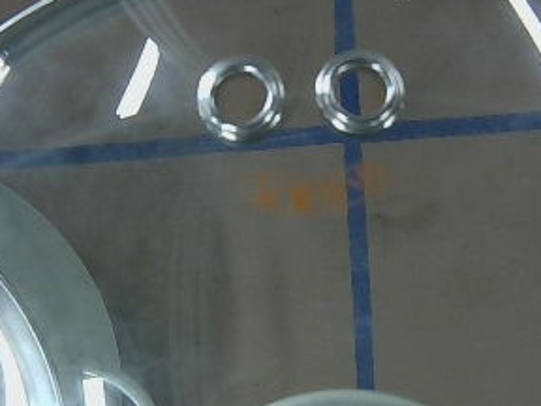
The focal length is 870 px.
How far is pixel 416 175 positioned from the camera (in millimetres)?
436

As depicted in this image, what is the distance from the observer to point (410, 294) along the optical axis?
46.4cm

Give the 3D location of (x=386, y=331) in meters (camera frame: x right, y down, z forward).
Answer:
(0.066, 0.073, 0.490)

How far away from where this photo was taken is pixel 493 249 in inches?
17.75

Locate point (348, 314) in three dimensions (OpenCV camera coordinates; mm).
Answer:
(40, 57, 442)

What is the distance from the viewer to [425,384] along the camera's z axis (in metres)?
0.48

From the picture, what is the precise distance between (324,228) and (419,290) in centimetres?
7.5

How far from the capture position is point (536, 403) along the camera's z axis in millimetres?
468

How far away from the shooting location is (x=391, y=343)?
0.48m

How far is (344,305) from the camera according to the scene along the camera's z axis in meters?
0.44

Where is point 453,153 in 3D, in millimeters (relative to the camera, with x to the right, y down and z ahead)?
(91, -25, 433)

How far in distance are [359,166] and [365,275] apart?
63mm

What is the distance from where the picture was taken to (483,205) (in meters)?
0.44

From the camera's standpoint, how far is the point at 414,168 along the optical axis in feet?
1.43
